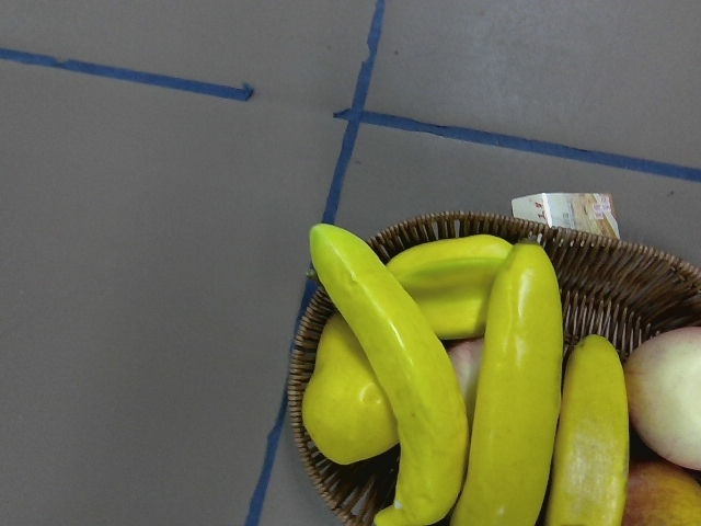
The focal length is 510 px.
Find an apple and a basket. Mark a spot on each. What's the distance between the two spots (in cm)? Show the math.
Apple: pixel (663, 369), depth: about 28.9 cm
Basket: pixel (629, 293), depth: about 34.7 cm
Difference across the image: about 4.2 cm
Depth difference = 34.7 - 28.9 = 5.8 cm
Total distance = sqrt(difference across the image^2 + depth difference^2) = sqrt(4.2^2 + 5.8^2) = 7.2 cm
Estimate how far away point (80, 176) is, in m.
0.421
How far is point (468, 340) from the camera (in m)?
0.311
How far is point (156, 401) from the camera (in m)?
0.389
